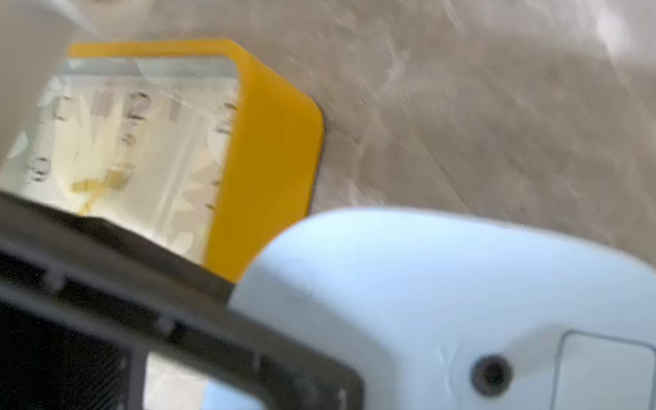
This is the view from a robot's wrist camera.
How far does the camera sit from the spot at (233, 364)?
3.1 inches
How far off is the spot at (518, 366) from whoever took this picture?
3.0 inches
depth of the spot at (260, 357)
3.1 inches
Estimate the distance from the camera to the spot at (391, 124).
7.9 inches
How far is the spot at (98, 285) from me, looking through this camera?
3.0 inches
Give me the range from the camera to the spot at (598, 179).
6.0 inches
